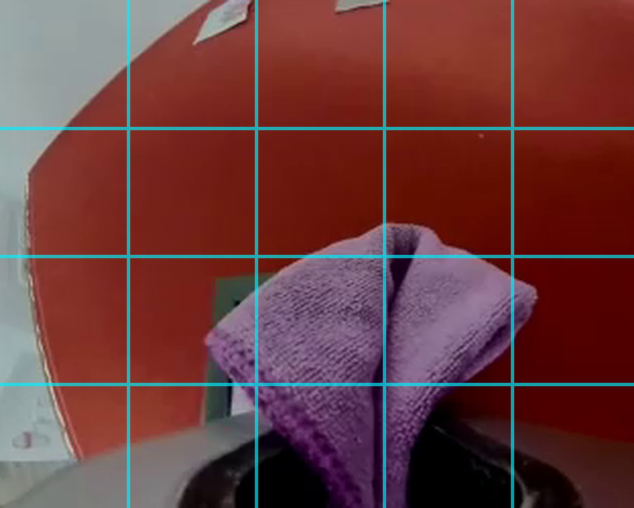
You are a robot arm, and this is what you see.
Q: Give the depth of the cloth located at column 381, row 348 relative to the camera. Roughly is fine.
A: 4 inches.
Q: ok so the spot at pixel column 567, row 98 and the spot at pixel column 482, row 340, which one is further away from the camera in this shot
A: The spot at pixel column 567, row 98.
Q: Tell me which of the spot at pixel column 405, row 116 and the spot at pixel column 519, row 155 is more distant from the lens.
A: The spot at pixel column 405, row 116.
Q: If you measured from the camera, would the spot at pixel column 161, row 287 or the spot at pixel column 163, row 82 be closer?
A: The spot at pixel column 161, row 287.
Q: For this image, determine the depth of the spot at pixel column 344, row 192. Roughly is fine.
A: 7 inches.
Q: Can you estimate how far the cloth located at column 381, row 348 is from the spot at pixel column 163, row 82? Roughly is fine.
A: 17 inches.
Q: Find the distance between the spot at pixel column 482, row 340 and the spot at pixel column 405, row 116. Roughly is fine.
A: 6 inches.
